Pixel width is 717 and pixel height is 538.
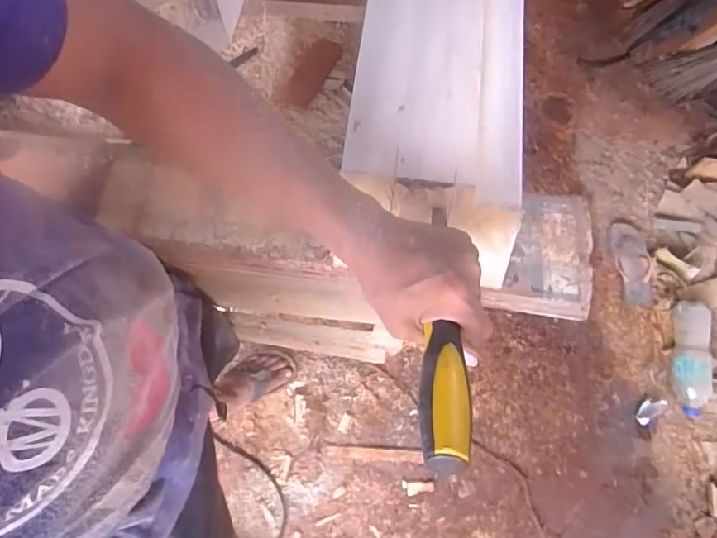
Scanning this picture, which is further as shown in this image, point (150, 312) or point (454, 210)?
point (454, 210)

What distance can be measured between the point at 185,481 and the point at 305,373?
754 millimetres

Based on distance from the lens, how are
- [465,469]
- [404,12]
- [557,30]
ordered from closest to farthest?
[404,12], [465,469], [557,30]

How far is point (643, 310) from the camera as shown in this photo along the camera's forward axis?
1354 millimetres

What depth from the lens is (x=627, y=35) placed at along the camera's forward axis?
166.1 cm

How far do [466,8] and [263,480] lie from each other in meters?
1.082

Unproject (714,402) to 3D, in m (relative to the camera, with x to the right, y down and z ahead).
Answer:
(0.879, 0.327, 1.296)

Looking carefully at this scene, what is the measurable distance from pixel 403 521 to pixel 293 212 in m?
1.040

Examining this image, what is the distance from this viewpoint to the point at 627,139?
1515 mm

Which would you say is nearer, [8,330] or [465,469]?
[8,330]

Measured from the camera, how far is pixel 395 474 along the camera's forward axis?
3.947 ft

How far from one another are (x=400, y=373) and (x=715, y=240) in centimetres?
96.0

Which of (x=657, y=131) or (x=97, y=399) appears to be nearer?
(x=97, y=399)

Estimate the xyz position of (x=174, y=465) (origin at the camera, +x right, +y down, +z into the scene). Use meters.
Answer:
(-0.181, 0.191, 0.482)

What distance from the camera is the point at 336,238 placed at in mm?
356

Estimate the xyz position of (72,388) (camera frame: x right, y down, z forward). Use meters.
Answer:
(-0.165, 0.068, 0.276)

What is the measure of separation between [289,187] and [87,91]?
0.143 meters

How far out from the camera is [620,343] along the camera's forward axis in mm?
1345

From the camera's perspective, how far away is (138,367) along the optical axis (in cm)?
33.6

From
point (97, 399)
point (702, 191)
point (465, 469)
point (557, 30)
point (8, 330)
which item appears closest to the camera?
point (8, 330)

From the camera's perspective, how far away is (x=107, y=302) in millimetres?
315

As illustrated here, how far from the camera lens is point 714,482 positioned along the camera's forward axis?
1.248 m

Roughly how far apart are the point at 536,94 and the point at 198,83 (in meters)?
1.587
